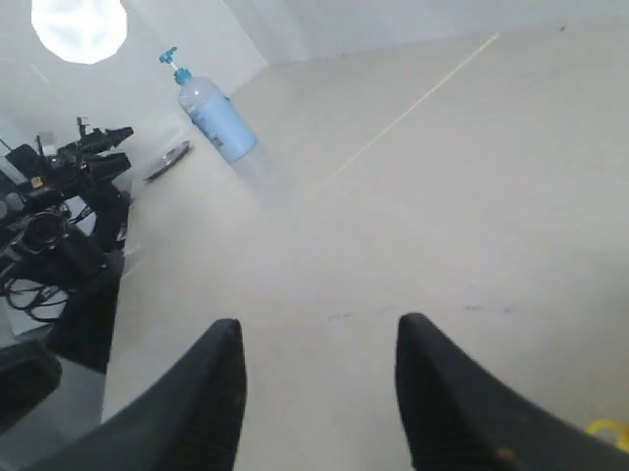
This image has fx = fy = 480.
Next: the surface at <444, 437> or the blue bottle at pixel <217, 122>, which is closer to the camera? -> The surface at <444, 437>.
How much farther from the viewer is the surface at <228, 90> than the surface at <82, 200>? -> About 45.5 cm.
Where along the depth axis is the surface at <186, 320>, counting from the camera? -> About 60.7 cm.
Can you measure the blue bottle at pixel <217, 122> to the surface at <82, 200>? -> About 64.5 cm.
How far away from the viewer does the surface at <262, 168> sit? -> About 90.5 cm.
What distance is the surface at <438, 285> from the camera at? -> About 38.7 cm.
